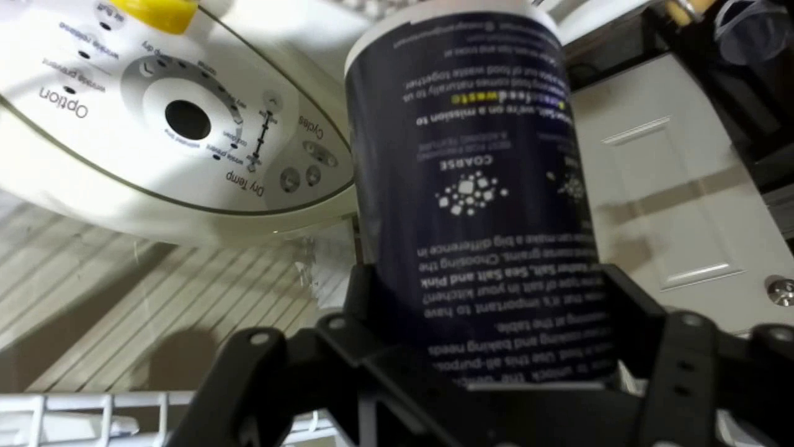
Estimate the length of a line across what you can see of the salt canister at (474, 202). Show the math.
Real size ≈ 7.4 cm
Edge pixels: (360, 223), (584, 182)
Size in pixels = √((584 − 360)² + (223 − 182)²) = 228 px
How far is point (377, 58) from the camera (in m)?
0.148
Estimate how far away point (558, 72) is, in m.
0.150
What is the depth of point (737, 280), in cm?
117.2
